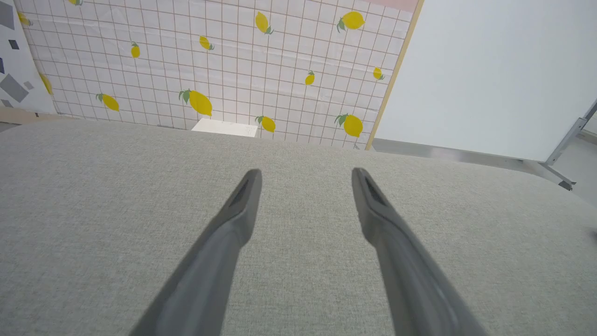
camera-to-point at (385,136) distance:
45.8 inches
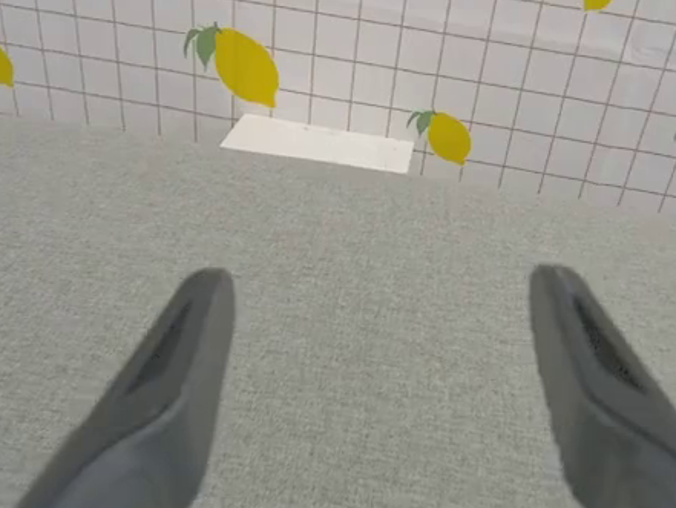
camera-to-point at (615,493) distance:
3.0 inches
